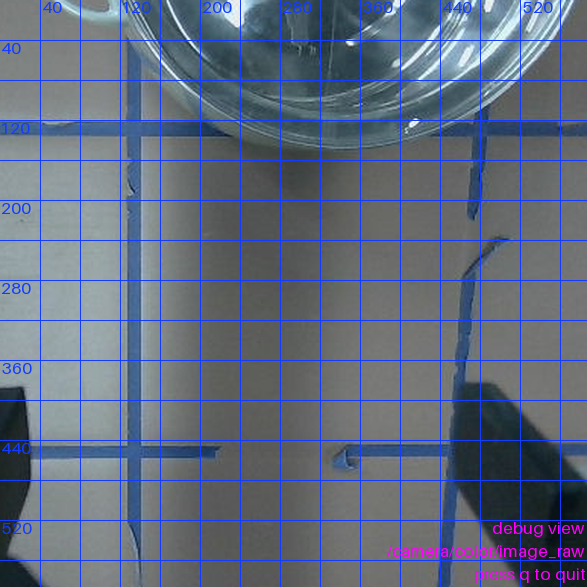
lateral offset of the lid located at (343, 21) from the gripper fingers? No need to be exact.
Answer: 8 cm to the right
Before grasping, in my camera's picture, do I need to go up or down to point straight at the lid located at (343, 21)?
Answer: up
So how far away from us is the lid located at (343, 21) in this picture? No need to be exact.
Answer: 43 cm
